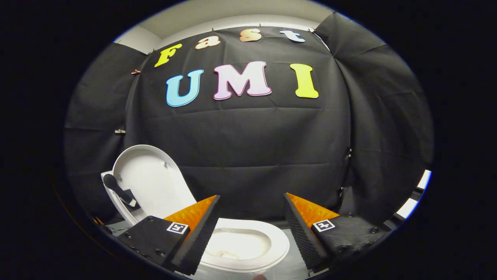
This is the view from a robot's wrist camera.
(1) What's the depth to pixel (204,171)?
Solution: 29 in
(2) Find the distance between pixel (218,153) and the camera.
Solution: 29 in
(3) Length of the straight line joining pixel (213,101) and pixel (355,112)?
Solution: 38 in
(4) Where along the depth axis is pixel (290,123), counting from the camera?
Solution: 29 in
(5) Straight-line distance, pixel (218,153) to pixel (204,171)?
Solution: 6 in
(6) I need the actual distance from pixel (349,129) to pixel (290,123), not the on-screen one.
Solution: 19 in
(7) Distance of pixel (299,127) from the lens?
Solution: 29 in
